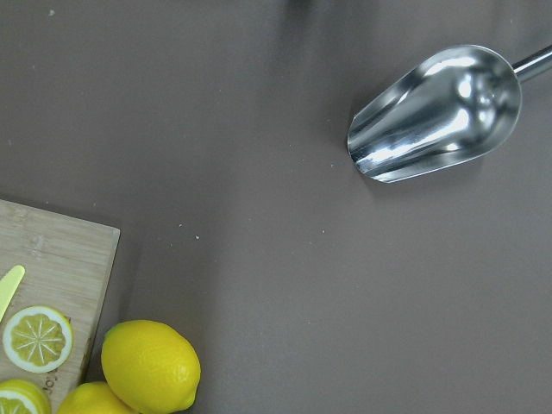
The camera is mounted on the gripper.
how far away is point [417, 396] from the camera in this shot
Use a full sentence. Relative to the camera, point [417, 396] sits at a depth of 15.0 inches.
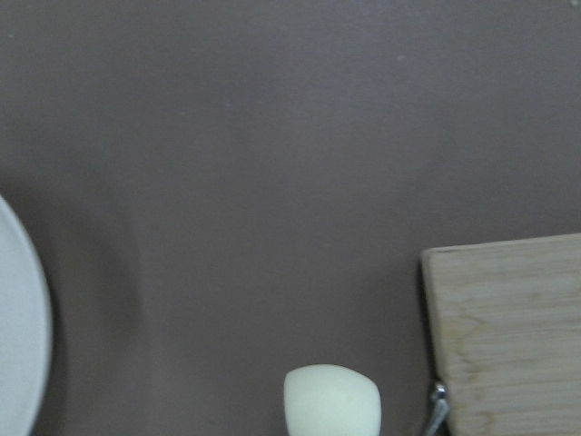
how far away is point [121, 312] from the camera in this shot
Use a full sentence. Relative to the camera, point [121, 312] sits at a depth of 8.7 inches.
